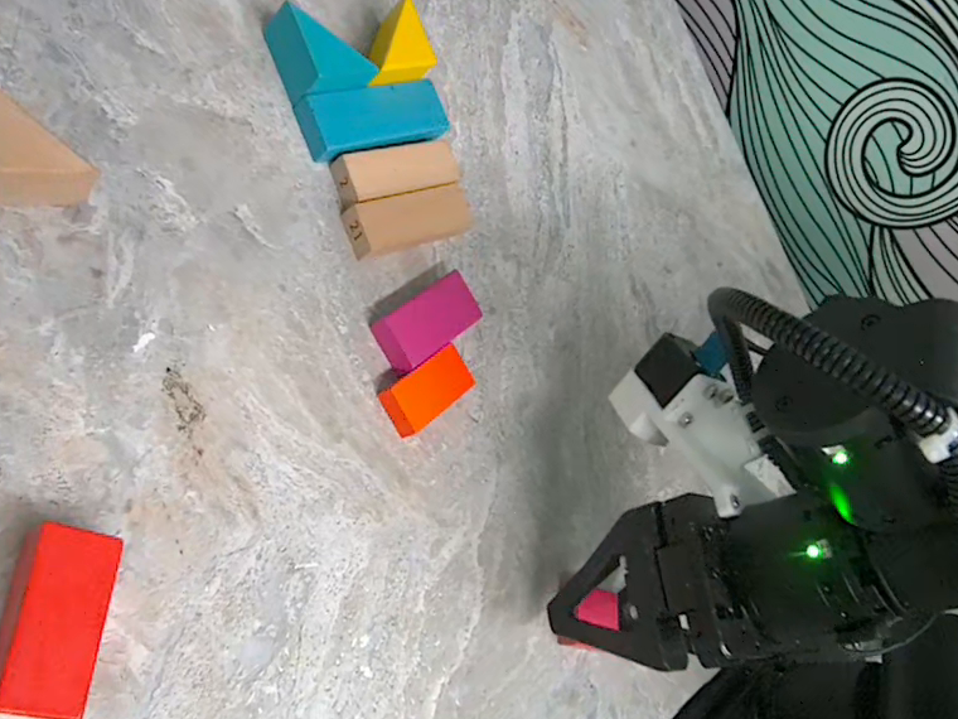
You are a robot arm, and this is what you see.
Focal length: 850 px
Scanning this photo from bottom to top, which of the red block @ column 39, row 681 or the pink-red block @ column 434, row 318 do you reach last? the pink-red block
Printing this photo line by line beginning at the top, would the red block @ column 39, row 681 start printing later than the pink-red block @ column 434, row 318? yes
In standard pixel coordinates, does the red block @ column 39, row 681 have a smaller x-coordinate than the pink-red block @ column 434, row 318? yes
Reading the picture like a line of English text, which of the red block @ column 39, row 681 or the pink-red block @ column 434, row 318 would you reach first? the red block
